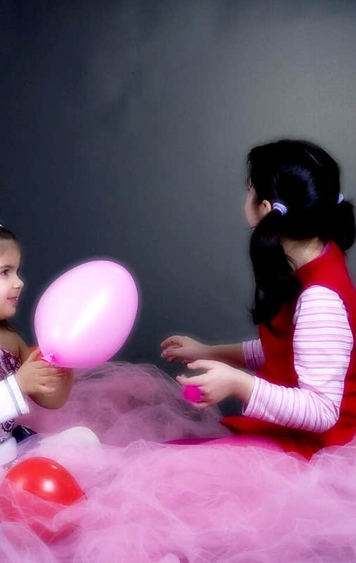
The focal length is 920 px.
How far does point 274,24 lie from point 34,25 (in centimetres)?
88

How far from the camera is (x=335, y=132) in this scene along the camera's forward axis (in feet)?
11.2

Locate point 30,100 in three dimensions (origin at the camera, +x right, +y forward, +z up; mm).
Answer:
(-538, 3321, 662)

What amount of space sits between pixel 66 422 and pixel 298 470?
82 centimetres

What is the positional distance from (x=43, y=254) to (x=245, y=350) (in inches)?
44.3

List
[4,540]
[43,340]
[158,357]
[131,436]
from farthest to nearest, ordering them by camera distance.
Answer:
[158,357] → [131,436] → [43,340] → [4,540]

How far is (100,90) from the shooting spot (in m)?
3.35

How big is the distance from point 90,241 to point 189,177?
1.44 ft

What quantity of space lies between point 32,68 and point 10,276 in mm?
1478

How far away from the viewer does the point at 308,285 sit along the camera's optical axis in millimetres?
2022

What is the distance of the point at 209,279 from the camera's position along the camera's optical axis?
134 inches

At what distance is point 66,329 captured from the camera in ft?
6.09

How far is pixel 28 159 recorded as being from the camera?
10.9ft

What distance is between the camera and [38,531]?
1.64 meters

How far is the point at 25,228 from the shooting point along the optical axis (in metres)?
3.33

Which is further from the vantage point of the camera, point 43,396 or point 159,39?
point 159,39

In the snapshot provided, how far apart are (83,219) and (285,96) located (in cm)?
87

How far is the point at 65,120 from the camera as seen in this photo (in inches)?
131

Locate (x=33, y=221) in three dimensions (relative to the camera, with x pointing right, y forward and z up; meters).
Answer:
(-0.53, 3.33, 0.22)

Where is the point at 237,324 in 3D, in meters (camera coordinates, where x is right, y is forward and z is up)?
(0.22, 3.39, -0.16)

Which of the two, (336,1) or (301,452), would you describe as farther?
(336,1)

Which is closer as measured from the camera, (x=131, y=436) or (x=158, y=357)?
(x=131, y=436)

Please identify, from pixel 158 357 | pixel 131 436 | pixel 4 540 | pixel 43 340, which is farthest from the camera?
pixel 158 357
